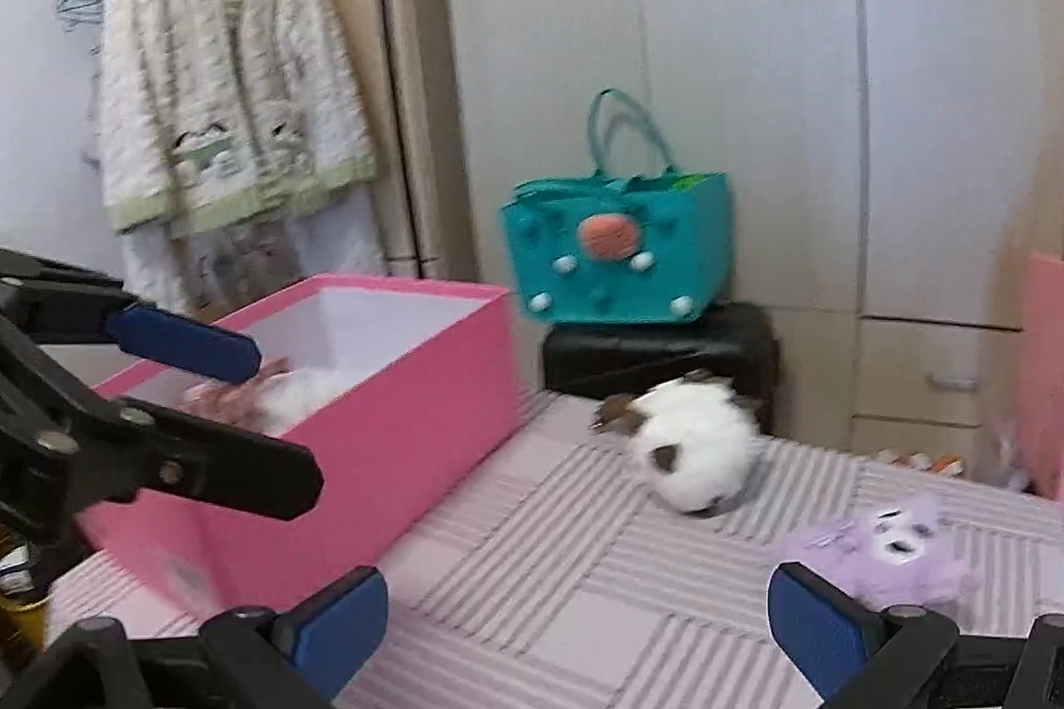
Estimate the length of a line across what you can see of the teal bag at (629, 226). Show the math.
Real size ≈ 32.5 cm
Edges: (548, 322), (678, 170)
Apparent size = sqrt((678 - 548)^2 + (322 - 170)^2) = 200 px
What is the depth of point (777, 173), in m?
1.054
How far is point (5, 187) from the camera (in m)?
1.192
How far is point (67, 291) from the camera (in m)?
0.177
